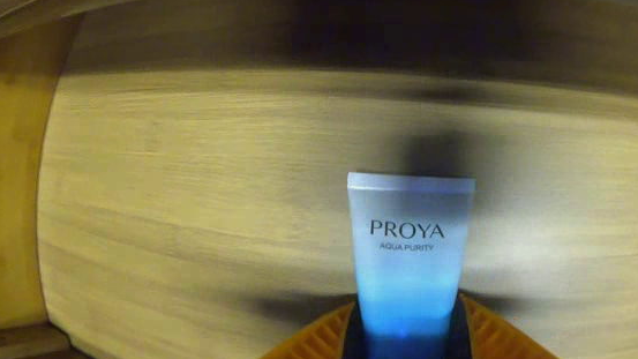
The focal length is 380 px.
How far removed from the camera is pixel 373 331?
12.0 centimetres

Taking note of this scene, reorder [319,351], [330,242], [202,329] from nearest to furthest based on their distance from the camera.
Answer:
[319,351] < [330,242] < [202,329]

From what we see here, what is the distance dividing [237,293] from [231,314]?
14mm

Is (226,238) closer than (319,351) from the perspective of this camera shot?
No

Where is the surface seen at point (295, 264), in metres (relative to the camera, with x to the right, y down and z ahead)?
(-0.010, 0.038, 0.144)

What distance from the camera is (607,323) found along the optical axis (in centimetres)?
11.1

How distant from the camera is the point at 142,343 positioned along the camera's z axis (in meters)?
0.181

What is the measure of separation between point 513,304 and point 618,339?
0.059 m

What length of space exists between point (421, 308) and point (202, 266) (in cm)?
9.5

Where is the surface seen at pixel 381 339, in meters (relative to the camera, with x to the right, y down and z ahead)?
(0.018, 0.064, 0.119)

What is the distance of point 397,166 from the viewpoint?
0.128m

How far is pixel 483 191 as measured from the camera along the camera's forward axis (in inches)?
4.78

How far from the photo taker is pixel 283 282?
0.483ft

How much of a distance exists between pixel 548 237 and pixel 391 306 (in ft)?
0.207

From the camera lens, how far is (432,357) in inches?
4.55

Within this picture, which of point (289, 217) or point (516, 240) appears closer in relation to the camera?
point (516, 240)

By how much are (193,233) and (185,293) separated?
0.036 metres

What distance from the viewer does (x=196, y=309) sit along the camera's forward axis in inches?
6.40

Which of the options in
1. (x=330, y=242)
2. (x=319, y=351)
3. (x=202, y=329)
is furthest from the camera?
(x=202, y=329)

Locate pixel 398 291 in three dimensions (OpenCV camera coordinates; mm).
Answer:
(24, 41, 114)

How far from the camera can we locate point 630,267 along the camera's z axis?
10.7 centimetres

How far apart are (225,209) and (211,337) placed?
2.95 inches

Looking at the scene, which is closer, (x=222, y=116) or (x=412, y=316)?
(x=412, y=316)
